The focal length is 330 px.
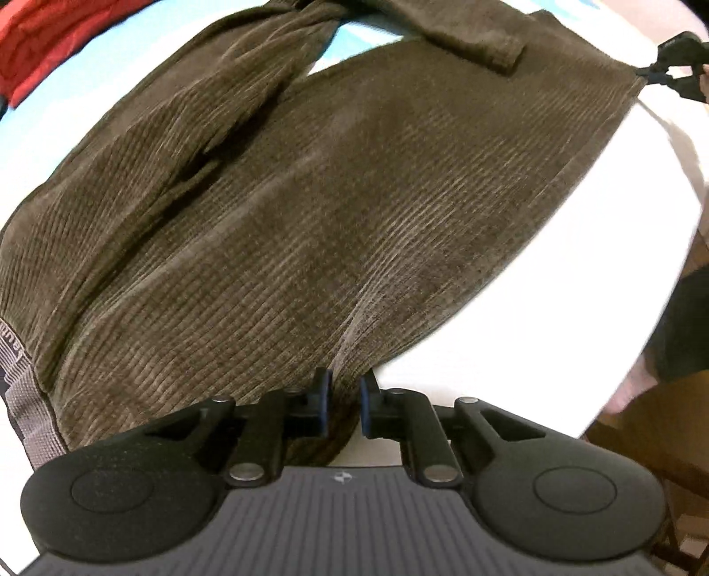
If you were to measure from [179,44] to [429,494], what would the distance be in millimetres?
540

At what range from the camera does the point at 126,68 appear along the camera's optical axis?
0.313 meters

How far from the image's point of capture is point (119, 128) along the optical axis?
0.858ft

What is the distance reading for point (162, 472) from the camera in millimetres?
54

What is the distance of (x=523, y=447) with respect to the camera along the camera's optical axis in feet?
0.209

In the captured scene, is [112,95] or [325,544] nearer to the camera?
[325,544]

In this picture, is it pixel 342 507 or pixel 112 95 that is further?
pixel 112 95

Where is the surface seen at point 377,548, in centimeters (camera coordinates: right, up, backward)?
(0.5, -4.0, -4.1)

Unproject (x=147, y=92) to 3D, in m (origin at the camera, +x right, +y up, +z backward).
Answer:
(-0.235, 0.241, -0.279)

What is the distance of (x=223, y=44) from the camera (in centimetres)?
29.5

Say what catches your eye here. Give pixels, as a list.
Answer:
- brown pants (310, 200)

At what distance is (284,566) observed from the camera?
0.120 ft

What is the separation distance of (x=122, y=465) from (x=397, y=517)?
5.8cm

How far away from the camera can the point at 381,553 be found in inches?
1.57

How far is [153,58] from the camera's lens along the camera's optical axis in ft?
1.026

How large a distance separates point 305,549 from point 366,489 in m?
0.019
